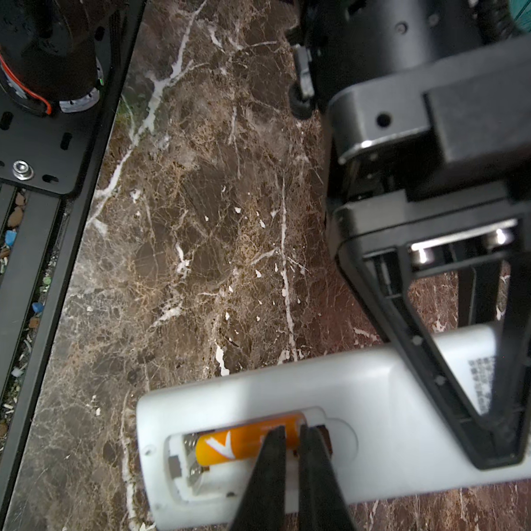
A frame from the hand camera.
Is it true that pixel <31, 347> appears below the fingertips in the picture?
No.
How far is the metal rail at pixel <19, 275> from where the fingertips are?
That's about 258 millimeters.
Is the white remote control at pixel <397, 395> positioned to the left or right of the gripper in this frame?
right
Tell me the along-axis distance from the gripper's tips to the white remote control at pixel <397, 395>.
12 millimeters more.
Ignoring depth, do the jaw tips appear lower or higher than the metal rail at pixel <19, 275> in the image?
The jaw tips are lower in the image.
